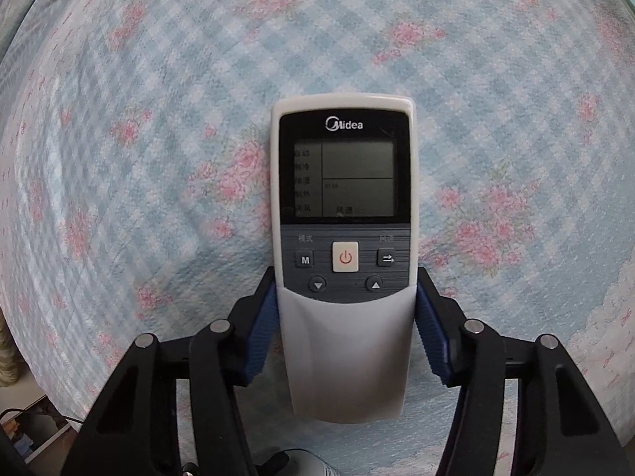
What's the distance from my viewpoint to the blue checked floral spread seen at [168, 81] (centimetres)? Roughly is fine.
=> roughly 11 cm
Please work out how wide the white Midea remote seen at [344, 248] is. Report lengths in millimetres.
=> roughly 55 mm
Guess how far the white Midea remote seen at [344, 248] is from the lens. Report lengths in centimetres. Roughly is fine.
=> roughly 10 cm
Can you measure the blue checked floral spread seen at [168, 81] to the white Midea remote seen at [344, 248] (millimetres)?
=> roughly 128 mm
